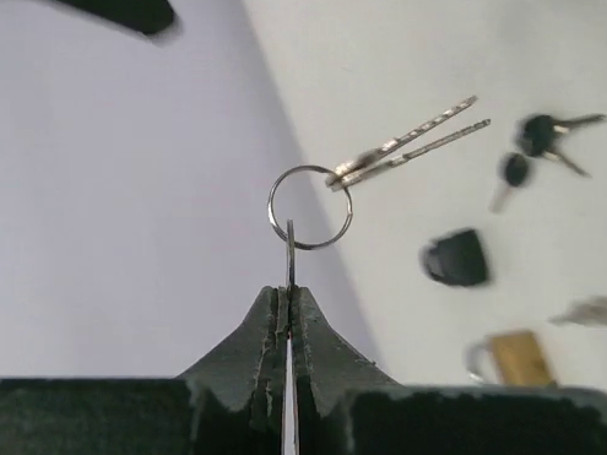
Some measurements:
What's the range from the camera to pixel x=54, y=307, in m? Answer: 0.616m
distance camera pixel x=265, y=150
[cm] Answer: 80.2cm
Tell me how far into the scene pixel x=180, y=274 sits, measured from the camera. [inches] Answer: 27.0in
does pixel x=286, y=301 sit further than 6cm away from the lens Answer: Yes
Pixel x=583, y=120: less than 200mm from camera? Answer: No
